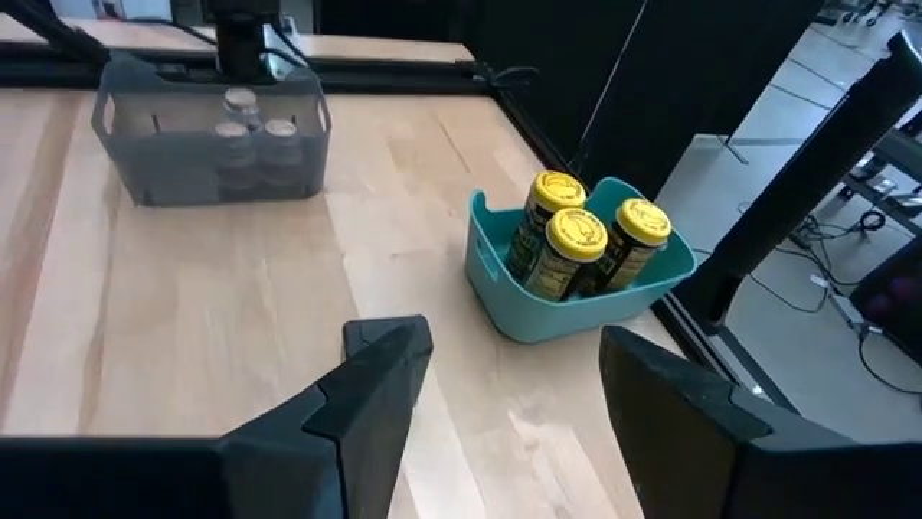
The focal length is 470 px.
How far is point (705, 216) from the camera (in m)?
2.29
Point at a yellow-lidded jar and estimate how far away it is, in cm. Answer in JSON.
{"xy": [578, 235], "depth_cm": 37.5}
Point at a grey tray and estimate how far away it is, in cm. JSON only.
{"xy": [159, 114], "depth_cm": 49.6}
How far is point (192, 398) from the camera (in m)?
0.33
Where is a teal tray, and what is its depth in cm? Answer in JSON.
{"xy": [533, 319], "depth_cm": 39.2}
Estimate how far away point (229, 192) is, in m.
0.46
